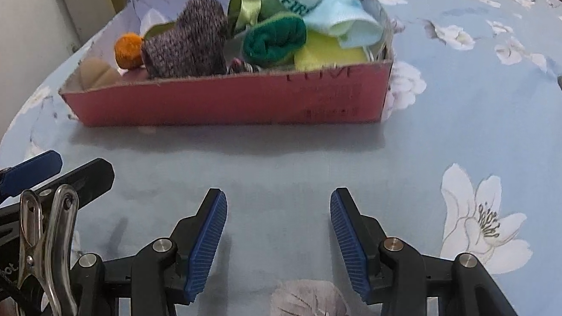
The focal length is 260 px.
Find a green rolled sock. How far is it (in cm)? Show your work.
Position in the image: (275, 40)
Opposite edges: (264, 21), (284, 64)
Span in the image = √((284 - 264)² + (64 - 21)²) = 47 px
Real span ≈ 3.3 cm
Depth = focal length × real span / span in the image = 260 × 3.3 / 47 = 18.3 cm
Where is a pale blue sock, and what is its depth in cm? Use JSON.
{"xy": [342, 16], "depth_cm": 16.7}
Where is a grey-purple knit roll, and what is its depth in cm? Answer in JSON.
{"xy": [187, 45], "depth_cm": 16.5}
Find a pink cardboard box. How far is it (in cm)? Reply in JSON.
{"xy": [237, 103], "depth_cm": 16.8}
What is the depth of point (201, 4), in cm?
16.0
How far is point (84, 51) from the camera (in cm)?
32.7
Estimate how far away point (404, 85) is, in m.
0.191
